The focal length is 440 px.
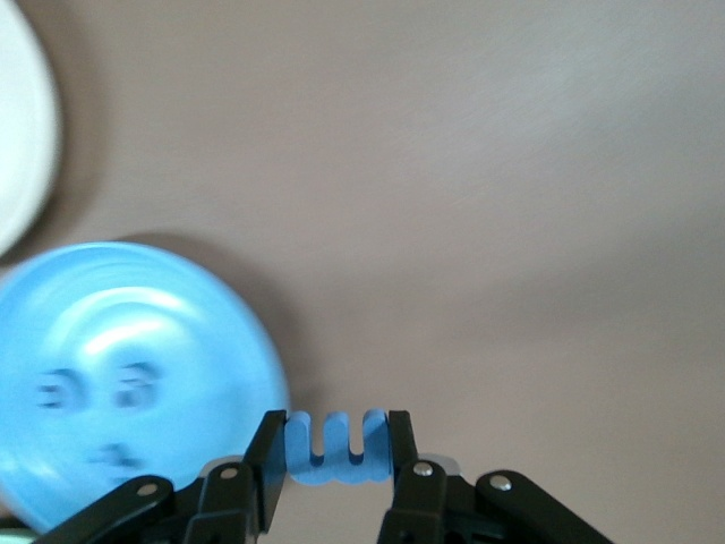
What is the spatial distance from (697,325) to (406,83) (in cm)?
21.7

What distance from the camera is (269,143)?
0.255 metres

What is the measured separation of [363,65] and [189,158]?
0.377ft

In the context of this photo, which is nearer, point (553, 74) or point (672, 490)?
point (553, 74)

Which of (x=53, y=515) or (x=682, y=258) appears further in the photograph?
(x=53, y=515)

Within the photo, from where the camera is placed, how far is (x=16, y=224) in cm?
24.8

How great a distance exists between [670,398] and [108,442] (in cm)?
35.1

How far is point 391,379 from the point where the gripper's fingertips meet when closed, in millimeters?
109

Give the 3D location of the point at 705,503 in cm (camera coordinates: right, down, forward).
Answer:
(20.6, 13.9, 26.4)

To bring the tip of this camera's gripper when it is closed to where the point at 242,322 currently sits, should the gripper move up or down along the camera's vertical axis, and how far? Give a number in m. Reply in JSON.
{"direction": "up", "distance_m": 0.032}

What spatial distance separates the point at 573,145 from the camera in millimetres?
242

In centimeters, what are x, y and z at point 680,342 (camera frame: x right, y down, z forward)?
(18.3, 4.0, 25.2)

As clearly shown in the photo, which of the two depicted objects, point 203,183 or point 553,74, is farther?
point 203,183

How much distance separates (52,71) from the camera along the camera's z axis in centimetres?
25.9

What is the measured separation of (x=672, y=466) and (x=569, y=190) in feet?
0.587

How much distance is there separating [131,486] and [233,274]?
0.558ft

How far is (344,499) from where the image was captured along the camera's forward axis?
0.283m

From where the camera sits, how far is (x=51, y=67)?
10.20 inches

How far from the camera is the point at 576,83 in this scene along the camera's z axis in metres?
0.238

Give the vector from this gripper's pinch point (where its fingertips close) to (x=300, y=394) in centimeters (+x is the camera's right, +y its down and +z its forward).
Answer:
(-3.0, 1.6, 11.1)

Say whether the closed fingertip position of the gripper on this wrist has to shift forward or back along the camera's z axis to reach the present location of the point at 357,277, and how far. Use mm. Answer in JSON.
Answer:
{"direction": "forward", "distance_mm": 98}

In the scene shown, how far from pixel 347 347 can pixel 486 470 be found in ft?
0.383

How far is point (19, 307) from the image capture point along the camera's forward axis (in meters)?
0.265

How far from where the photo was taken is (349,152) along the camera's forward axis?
25.2 cm

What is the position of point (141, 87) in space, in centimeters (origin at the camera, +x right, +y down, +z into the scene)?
(-13.2, -11.0, 25.7)
